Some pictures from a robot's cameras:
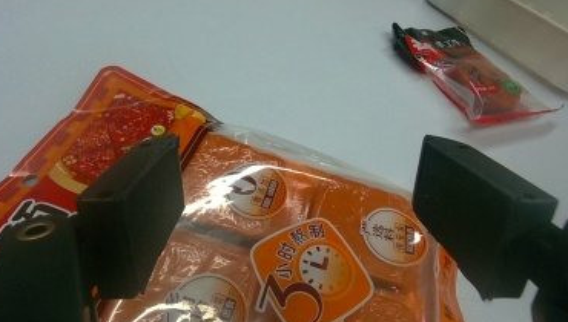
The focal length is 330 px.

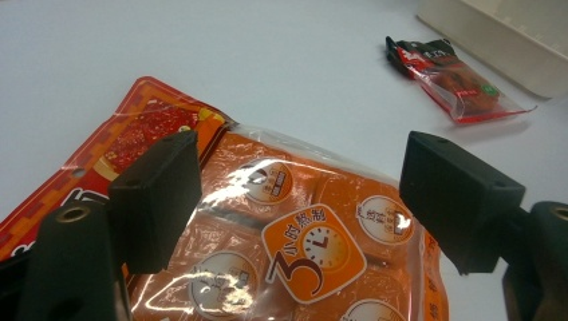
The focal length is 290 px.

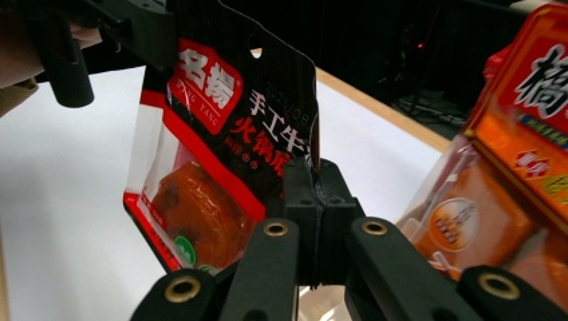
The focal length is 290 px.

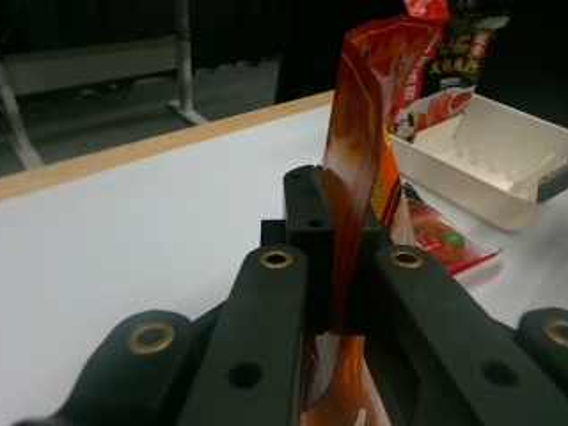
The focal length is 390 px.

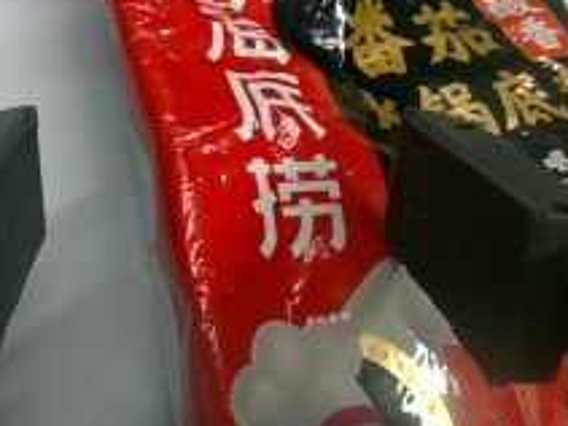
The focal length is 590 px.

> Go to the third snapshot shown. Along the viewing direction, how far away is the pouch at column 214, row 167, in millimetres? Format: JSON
{"estimate_mm": 152}
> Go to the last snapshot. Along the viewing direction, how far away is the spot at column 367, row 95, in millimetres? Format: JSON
{"estimate_mm": 136}
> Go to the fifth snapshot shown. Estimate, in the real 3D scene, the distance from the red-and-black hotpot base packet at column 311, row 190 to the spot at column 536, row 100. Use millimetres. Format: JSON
{"estimate_mm": 82}
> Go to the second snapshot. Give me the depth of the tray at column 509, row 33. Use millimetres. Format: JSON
{"estimate_mm": 334}
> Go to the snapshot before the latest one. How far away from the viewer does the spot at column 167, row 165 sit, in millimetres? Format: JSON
{"estimate_mm": 477}
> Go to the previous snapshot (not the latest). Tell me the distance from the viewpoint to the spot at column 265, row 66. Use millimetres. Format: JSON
{"estimate_mm": 2838}
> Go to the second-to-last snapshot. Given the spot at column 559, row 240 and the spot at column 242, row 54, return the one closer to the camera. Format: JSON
{"estimate": "spot at column 559, row 240"}
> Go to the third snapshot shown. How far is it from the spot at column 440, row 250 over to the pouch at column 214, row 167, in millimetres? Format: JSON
{"estimate_mm": 151}
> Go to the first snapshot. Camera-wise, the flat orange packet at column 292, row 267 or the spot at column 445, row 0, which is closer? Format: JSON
{"estimate": "flat orange packet at column 292, row 267"}
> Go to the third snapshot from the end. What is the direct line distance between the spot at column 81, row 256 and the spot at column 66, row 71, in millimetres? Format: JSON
{"estimate_mm": 172}
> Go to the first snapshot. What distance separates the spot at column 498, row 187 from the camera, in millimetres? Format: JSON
{"estimate_mm": 76}
